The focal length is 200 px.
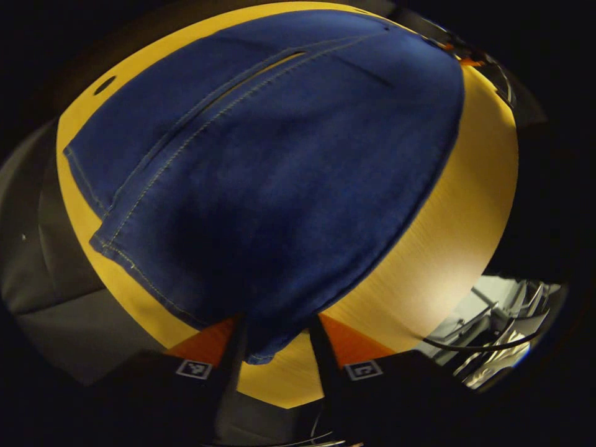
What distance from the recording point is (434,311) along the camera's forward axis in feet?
0.412

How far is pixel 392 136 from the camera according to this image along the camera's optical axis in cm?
11.1

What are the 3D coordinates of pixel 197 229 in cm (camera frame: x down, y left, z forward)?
(0.4, 6.0, 10.7)

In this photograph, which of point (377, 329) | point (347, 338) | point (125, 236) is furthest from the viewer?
point (377, 329)

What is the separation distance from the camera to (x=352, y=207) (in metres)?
0.113

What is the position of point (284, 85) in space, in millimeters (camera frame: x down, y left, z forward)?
(-108, 6, 105)

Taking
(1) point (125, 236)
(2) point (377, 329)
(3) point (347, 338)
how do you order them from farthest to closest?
(2) point (377, 329)
(1) point (125, 236)
(3) point (347, 338)

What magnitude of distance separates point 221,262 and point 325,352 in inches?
3.16

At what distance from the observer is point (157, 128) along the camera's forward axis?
3.91 inches

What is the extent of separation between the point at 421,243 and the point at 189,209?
156 mm

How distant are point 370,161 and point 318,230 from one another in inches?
2.29

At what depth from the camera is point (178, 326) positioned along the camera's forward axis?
0.110m

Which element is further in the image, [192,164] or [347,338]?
[192,164]

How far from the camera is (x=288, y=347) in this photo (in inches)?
4.59

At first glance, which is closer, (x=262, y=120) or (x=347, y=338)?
(x=347, y=338)

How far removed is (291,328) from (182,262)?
0.277ft

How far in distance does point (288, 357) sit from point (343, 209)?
12.8 centimetres

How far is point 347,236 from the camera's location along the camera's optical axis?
0.114 m

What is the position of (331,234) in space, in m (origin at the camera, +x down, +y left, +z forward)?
(0.007, -0.019, 0.113)

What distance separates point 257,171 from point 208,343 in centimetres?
10.5

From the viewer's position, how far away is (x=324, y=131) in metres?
0.108

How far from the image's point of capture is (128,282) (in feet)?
0.353
